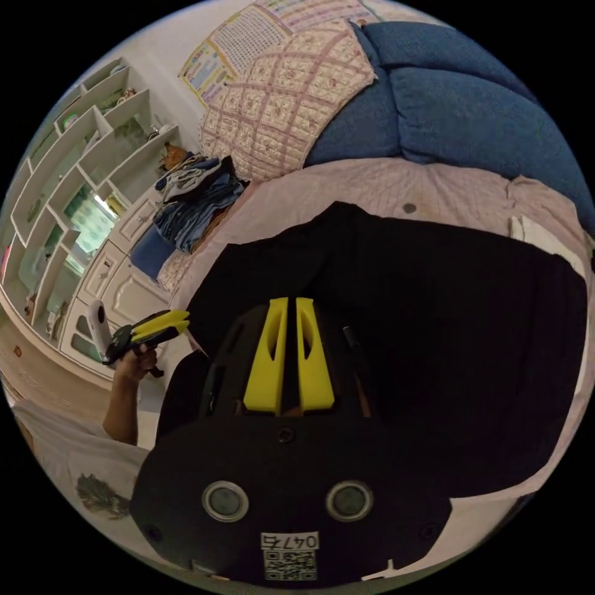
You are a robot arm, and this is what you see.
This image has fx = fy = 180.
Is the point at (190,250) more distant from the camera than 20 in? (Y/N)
Y
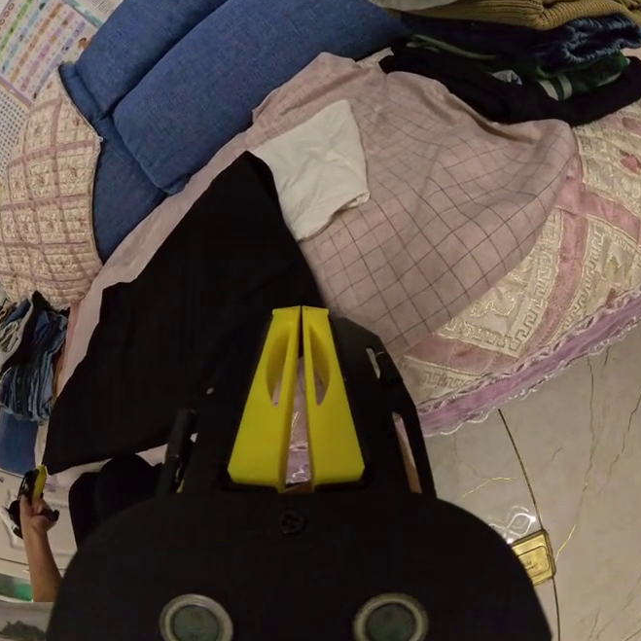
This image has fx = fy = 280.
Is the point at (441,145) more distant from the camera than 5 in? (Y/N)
Y
